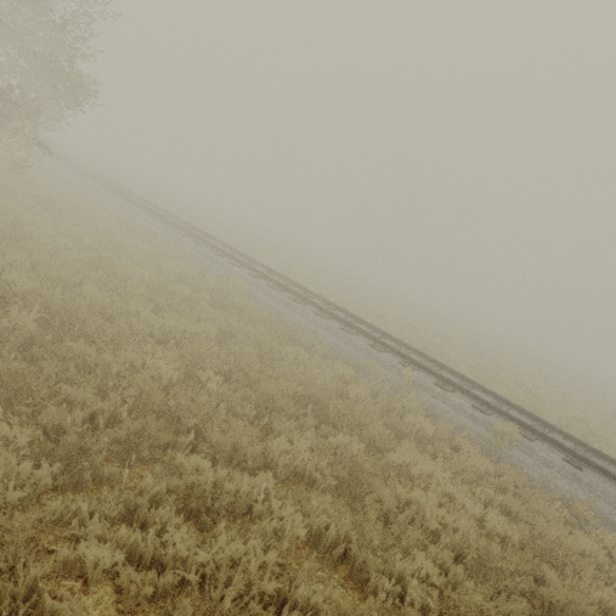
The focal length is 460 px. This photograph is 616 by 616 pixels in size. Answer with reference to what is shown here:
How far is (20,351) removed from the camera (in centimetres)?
607

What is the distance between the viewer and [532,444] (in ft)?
31.4

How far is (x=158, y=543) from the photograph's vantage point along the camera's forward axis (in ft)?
12.1

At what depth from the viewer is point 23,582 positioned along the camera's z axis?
122 inches

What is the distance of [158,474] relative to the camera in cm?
472

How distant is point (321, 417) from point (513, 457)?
411cm

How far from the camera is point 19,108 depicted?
13.5 meters

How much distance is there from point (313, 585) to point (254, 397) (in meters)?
3.36

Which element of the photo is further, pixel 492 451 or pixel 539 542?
pixel 492 451

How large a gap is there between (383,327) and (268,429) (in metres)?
11.3

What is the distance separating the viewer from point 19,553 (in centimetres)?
316

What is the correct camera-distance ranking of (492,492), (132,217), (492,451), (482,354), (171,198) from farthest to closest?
(171,198) → (482,354) → (132,217) → (492,451) → (492,492)

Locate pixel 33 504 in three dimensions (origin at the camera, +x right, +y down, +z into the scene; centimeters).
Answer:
(-239, 172, 398)

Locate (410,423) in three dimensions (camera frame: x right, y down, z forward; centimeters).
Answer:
(200, 225, 872)

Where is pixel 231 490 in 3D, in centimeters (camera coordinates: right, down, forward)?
(-77, 186, 459)

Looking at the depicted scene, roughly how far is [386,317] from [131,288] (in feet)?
44.8

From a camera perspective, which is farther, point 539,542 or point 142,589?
point 539,542

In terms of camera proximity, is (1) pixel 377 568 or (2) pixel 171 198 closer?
(1) pixel 377 568

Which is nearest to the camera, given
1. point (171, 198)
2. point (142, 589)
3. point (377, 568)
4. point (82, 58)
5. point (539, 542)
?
point (142, 589)

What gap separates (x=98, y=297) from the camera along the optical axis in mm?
8066
